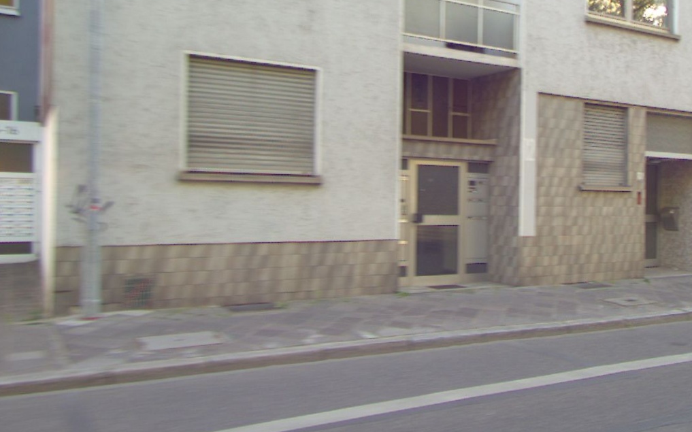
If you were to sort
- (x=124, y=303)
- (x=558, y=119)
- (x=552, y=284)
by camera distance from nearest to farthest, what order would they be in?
(x=124, y=303) → (x=552, y=284) → (x=558, y=119)

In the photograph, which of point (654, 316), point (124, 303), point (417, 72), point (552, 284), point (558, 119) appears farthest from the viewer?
point (417, 72)

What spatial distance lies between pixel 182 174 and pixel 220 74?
1344 mm

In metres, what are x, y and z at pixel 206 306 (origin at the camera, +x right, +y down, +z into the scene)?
(-1.66, 1.05, 8.28)

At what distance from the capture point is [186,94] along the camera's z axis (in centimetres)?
851

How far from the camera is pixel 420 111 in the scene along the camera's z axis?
13561 millimetres

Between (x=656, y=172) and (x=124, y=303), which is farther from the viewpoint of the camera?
(x=656, y=172)

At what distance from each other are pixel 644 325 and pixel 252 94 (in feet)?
18.9

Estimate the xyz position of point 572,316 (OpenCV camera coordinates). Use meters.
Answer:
(2.89, 1.23, 8.36)

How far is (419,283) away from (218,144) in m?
3.81

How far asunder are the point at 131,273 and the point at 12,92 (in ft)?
23.0

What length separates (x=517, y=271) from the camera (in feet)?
36.0

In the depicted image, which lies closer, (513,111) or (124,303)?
(124,303)

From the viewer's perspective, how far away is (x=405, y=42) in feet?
32.3

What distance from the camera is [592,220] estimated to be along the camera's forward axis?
11689 millimetres

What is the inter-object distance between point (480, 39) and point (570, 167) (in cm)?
270

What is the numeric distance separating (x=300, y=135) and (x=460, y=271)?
3861mm

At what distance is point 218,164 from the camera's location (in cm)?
875

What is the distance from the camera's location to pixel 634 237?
12.2 m

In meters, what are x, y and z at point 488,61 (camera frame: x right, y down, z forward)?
(2.36, -2.44, 10.79)

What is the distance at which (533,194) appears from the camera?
1106cm

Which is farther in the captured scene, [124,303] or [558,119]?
[558,119]

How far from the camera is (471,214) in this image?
11402 mm
